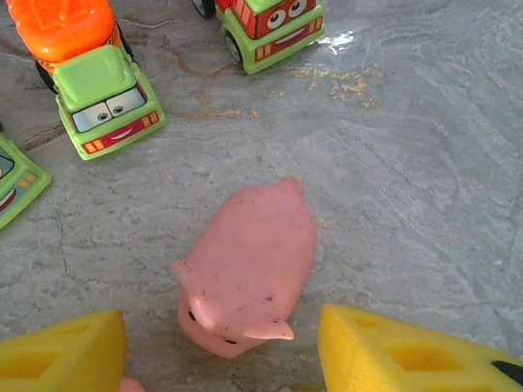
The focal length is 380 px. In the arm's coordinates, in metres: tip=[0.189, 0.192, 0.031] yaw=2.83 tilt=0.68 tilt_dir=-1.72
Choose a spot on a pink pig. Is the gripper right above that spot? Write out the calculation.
Pink pig: pixel (242, 274)
Going straight down, the gripper lands at: (222, 325)
Offset right in the image ≈ 0.006 m
Offset up in the image ≈ 0.013 m
Image right, in the arm's axes = (cos(yaw), sin(yaw)) = (cos(2.83), sin(2.83)) = (-0.952, 0.307)
Image up, in the arm's axes = (-sin(yaw), cos(yaw)) = (-0.307, -0.952)
Move = offset right × image right + offset up × image up = 0.006 × (-0.952, 0.307) + 0.013 × (-0.307, -0.952) = (-0.010, -0.011) m
New position = tip + move = (0.189, 0.192) + (-0.010, -0.011) = (0.179, 0.181) m
Distance to move = √((-0.010)² + (-0.011)²) = 0.015 m
Lined up (within 0.02 m)? 0.015 < 0.02, so yes
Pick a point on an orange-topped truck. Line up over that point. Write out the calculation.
Orange-topped truck: pixel (59, 10)
Going straight down, the gripper lands at: (222, 325)
Offset right in the image ≈ -0.038 m
Offset up in the image ≈ 0.080 m
Image right, in the arm's axes = (cos(yaw), sin(yaw)) = (cos(2.83), sin(2.83)) = (-0.952, 0.307)
Image up, in the arm's axes = (-sin(yaw), cos(yaw)) = (-0.307, -0.952)
Move = offset right × image right + offset up × image up = -0.038 × (-0.952, 0.307) + 0.080 × (-0.307, -0.952) = (0.012, -0.088) m
New position = tip + move = (0.189, 0.192) + (0.012, -0.088) = (0.201, 0.104) m
Distance to move = √(0.012² + (-0.088)²) = 0.089 m
Lined up before moving (within 0.02 m)? 0.089 ≥ 0.02, so no
